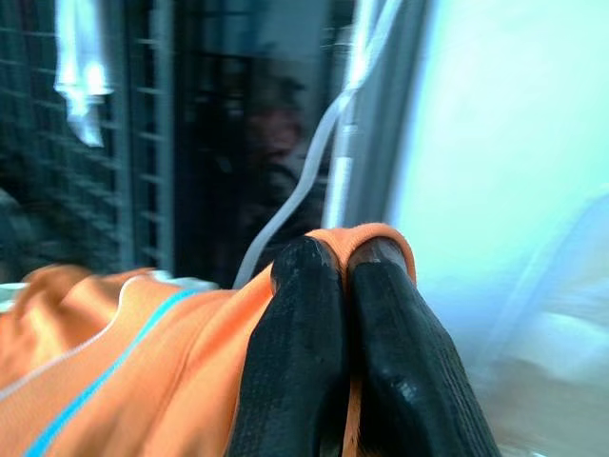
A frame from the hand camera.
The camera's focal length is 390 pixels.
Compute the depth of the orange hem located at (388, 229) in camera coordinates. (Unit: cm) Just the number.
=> 8.9
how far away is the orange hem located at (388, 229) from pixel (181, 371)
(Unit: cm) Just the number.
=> 6.6
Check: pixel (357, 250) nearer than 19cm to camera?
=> yes
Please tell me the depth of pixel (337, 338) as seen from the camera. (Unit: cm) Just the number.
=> 6.1
